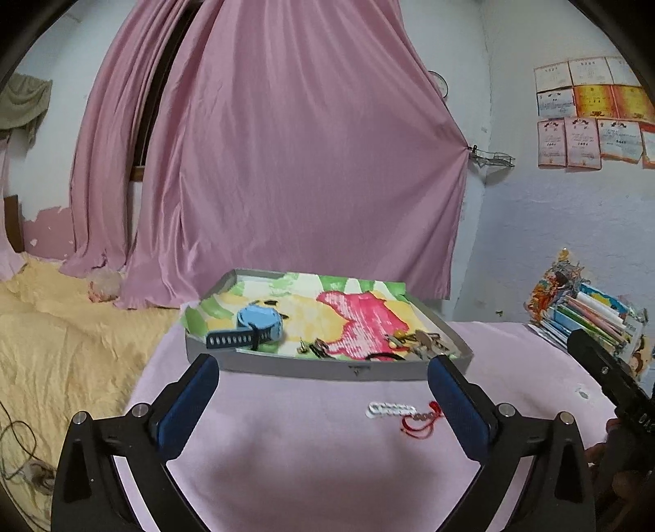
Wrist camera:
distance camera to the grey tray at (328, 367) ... 23.7 centimetres
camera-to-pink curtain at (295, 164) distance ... 96.3 centimetres
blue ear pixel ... not in this picture
